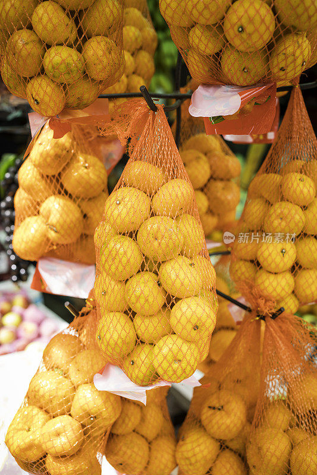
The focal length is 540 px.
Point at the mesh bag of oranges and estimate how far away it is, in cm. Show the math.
Pixel: (153, 262)
Opposite edges: (141, 100), (156, 380)
Size in pixels = sqrt((156 - 141)^2 + (380 - 100)^2) = 280 px
Actual size: about 34.0 cm
Depth = focal length * actual size / size in pixels = 540 * 34.0 / 280 = 65.6 cm
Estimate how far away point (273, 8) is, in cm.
57.7
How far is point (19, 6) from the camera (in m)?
0.62
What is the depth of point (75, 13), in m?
0.63
